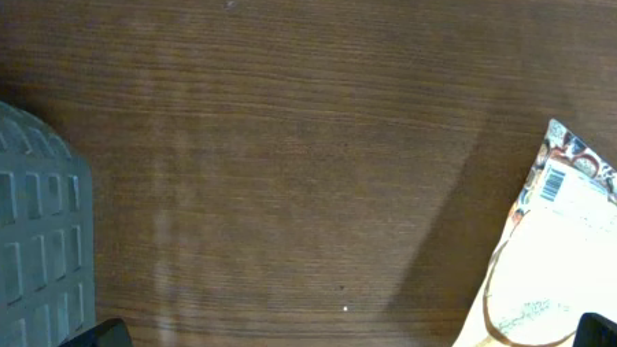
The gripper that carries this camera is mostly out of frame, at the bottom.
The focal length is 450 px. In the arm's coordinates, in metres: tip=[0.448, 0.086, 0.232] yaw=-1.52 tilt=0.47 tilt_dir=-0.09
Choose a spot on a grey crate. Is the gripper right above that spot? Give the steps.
Grey crate: at (6, 305)
Going straight down, the gripper lands at: (333, 230)
Offset right in the picture ≈ -0.157 m
Offset up in the picture ≈ -0.025 m
Picture right, in the arm's axes = (cos(yaw), sin(yaw)) = (cos(-1.52), sin(-1.52)) = (0.051, -0.999)
Picture up, in the arm's axes = (-sin(yaw), cos(yaw)) = (0.999, 0.051)
Move = offset right × picture right + offset up × picture up = -0.157 × (0.051, -0.999) + (-0.025) × (0.999, 0.051) = (-0.033, 0.156) m
Goal = tip + move = (0.448, 0.086) + (-0.033, 0.156) = (0.415, 0.242) m
Distance to move = √((-0.033)² + 0.156²) = 0.159 m
Lined up (within 0.02 m)? 0.159 ≥ 0.02, so no
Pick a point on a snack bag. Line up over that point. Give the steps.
Snack bag: at (591, 243)
Going straight down, the gripper lands at: (333, 230)
Offset right in the picture ≈ 0.183 m
Offset up in the picture ≈ -0.007 m
Picture right, in the arm's axes = (cos(yaw), sin(yaw)) = (cos(-1.52), sin(-1.52)) = (0.051, -0.999)
Picture up, in the arm's axes = (-sin(yaw), cos(yaw)) = (0.999, 0.051)
Move = offset right × picture right + offset up × picture up = 0.183 × (0.051, -0.999) + (-0.007) × (0.999, 0.051) = (0.002, -0.183) m
Goal = tip + move = (0.448, 0.086) + (0.002, -0.183) = (0.450, -0.097) m
Distance to move = √(0.002² + (-0.183)²) = 0.183 m
Lined up before moving (within 0.02 m)? 0.183 ≥ 0.02, so no
